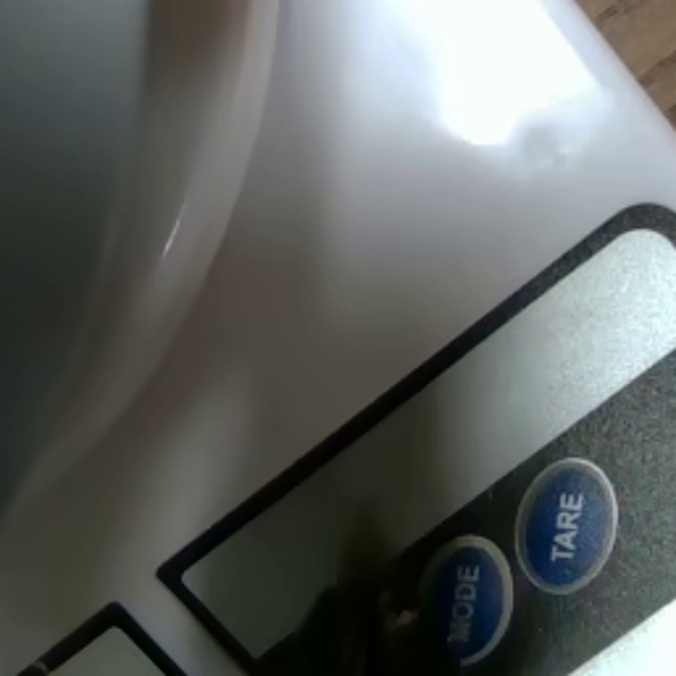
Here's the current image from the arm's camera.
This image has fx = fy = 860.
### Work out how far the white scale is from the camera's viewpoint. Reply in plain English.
Its depth is about 3.5 in.

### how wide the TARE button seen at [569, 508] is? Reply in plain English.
About 0.4 in across.

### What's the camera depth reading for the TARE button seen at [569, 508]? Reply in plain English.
It's about 3.7 in away.

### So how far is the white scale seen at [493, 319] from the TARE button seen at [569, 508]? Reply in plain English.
It comes to 0.9 in.

